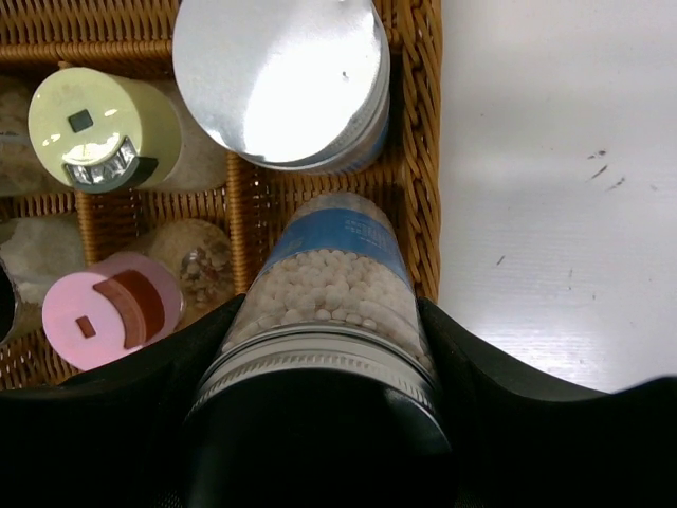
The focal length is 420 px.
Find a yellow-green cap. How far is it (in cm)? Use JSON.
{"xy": [104, 131], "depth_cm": 15.7}
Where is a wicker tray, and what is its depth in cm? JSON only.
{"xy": [113, 216], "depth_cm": 24.4}
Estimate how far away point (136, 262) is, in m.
0.187
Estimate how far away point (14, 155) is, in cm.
19.7
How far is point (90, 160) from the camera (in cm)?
16.0
